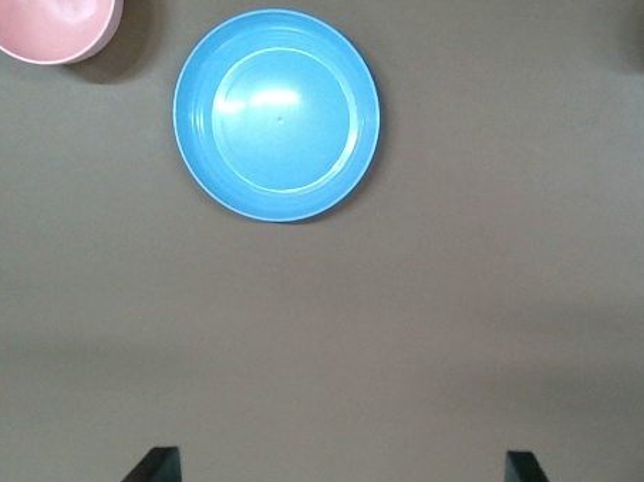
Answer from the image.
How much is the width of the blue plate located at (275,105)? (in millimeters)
approx. 198 mm
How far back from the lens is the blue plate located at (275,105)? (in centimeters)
approx. 54.4 cm
